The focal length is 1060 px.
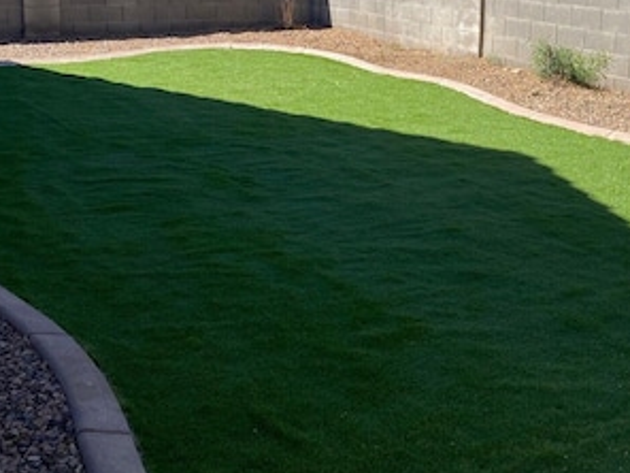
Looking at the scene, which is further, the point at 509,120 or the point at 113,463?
the point at 509,120

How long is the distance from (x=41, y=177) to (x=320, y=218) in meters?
2.15

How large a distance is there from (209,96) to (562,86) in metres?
3.64

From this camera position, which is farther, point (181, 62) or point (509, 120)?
point (181, 62)

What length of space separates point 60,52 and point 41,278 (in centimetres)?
846

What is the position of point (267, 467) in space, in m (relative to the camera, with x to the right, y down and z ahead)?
(-0.15, 0.77, 3.69)

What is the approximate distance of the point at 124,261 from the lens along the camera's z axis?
5.81m

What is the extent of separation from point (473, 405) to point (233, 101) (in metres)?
6.72

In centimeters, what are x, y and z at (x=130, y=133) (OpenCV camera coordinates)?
(-150, -86, 898)

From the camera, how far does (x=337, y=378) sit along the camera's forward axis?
172 inches

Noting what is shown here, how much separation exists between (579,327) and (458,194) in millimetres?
2407

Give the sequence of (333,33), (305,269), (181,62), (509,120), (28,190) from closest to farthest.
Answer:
(305,269), (28,190), (509,120), (181,62), (333,33)

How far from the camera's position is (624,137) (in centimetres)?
877

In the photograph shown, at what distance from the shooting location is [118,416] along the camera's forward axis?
4000 millimetres

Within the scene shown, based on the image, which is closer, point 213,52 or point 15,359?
point 15,359

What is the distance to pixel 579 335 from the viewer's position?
4.77 metres

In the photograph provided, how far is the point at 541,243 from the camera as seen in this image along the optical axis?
610 cm

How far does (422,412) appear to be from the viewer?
4.06m

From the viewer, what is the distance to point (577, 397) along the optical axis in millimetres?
4173

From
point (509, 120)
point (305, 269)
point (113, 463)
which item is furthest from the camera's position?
point (509, 120)

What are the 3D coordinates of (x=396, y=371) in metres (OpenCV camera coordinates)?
(0.34, 0.56, 4.42)

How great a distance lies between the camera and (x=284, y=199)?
703cm

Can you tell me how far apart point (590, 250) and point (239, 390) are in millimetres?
2604
